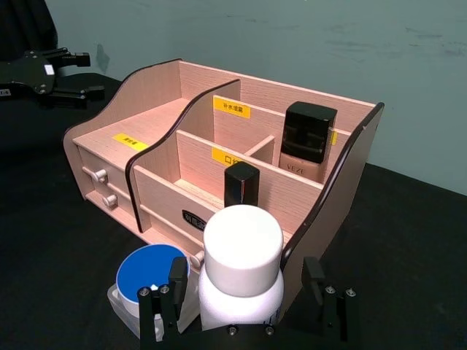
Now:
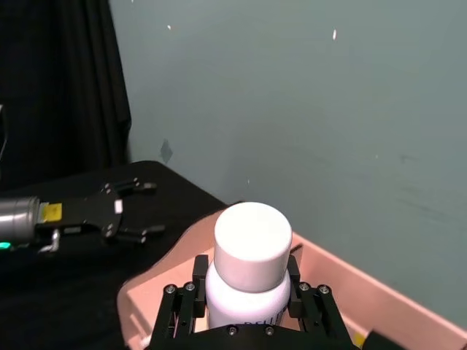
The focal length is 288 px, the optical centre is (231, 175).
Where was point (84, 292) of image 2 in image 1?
[33, 172]
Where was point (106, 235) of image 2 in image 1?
[39, 92]
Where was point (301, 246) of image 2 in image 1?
[238, 80]
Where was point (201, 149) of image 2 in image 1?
[138, 44]
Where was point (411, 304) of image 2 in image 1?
[332, 96]
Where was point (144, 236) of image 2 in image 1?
[82, 94]
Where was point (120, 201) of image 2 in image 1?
[50, 66]
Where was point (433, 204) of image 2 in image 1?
[355, 37]
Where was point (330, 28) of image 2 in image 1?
out of view
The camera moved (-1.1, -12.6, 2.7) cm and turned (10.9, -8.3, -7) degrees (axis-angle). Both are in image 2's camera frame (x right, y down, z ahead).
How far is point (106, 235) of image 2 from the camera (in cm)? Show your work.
Match in image 1: (39, 92)
Lens distortion: small
With the camera's turn undone = (39, 92) rotated by (-10.9, 8.3, 7) degrees = (107, 135)
Parallax in y = 135 - 235 = -100 px
Pixels from centre = 135 - 175 = -40 px
Depth = (focal length · move down - pixels from centre · move ahead) / parallax = (288 · (-12.6) - (-40) · 2.7) / (-100) = (-3628.8 - (-108)) / (-100) = -3520.8 / (-100) = 35.2 cm
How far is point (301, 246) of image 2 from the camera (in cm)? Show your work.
Match in image 1: (238, 80)
Lens distortion: small
With the camera's turn undone = (238, 80) rotated by (-10.9, 8.3, 7) degrees = (287, 141)
Parallax in y = 141 - 246 = -105 px
Pixels from centre = 141 - 175 = -34 px
Depth = (focal length · move down - pixels from centre · move ahead) / parallax = (288 · (-12.6) - (-34) · 2.7) / (-105) = (-3628.8 - (-91.8)) / (-105) = -3537 / (-105) = 33.7 cm
